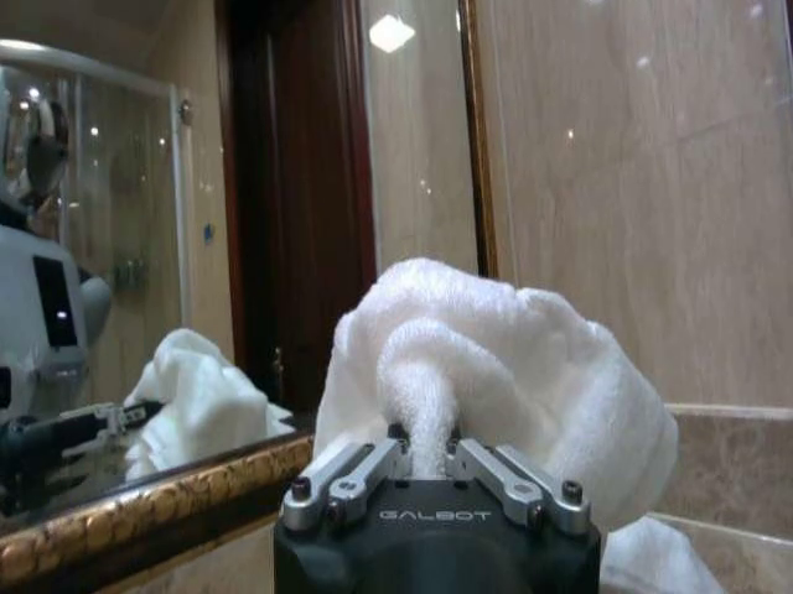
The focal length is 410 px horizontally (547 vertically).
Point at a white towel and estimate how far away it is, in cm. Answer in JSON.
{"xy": [444, 347], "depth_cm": 18.9}
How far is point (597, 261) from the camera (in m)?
0.659
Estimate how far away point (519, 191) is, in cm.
75.2
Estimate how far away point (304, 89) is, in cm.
143.5
